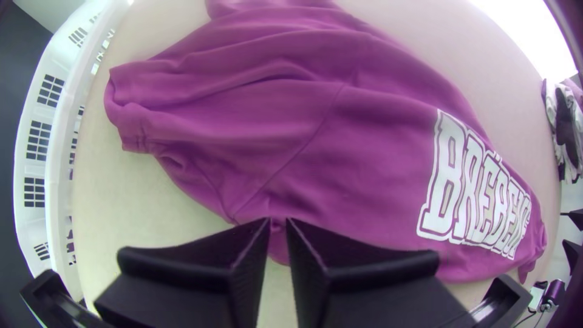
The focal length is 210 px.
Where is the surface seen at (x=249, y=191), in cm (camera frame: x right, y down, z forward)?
(-1.8, 1.5, 13.6)

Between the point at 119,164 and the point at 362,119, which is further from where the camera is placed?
the point at 119,164

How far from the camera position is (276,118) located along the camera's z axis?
13.9 cm

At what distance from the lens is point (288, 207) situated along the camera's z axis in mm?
132

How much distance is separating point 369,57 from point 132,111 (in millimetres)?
194

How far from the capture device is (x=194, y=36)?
0.491ft

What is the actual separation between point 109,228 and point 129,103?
0.397ft

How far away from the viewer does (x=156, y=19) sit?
0.17 metres

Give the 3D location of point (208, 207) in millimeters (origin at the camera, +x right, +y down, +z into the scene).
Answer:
(-49, 28, 143)

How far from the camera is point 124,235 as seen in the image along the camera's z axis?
0.15 meters

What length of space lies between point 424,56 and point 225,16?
207mm

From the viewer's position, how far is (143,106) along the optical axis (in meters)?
0.15

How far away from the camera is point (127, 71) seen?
0.486ft

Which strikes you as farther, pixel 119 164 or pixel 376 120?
pixel 119 164

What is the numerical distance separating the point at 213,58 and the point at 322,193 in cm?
13.2

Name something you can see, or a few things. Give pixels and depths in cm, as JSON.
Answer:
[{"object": "sleeve", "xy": [136, 115], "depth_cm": 13.4}]

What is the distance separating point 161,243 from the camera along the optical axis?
0.15 metres
